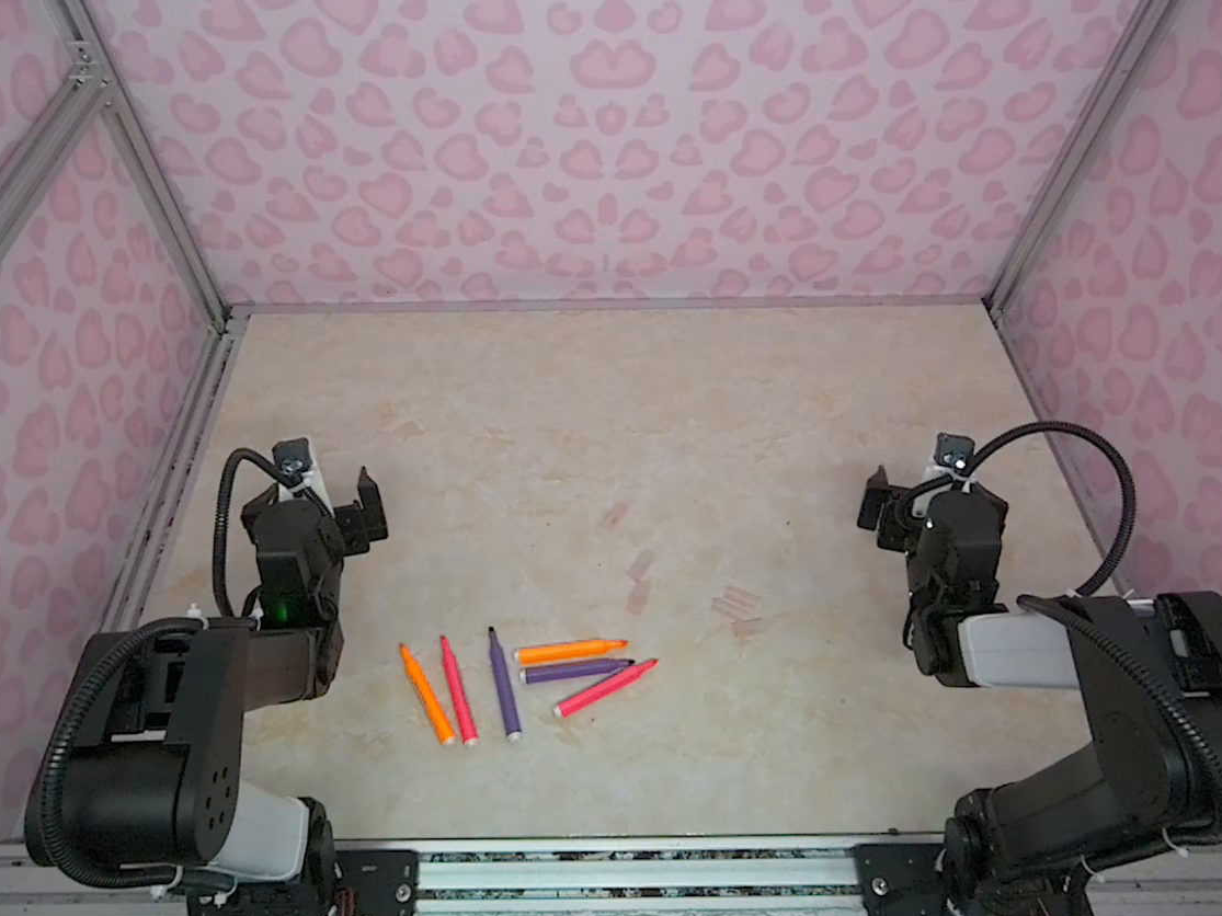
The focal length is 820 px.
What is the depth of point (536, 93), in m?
1.007
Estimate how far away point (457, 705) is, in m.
0.859
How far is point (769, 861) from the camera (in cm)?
77.3
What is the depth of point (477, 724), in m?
0.847
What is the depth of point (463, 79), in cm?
99.6
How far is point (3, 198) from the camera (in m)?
0.781
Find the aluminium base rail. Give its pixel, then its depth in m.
(760, 896), 0.762 m
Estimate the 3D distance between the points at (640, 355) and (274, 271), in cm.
55.5
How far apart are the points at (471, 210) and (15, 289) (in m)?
0.544
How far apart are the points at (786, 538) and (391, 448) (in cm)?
51.1
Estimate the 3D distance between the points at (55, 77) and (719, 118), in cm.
76.7
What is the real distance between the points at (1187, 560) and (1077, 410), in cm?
25.1
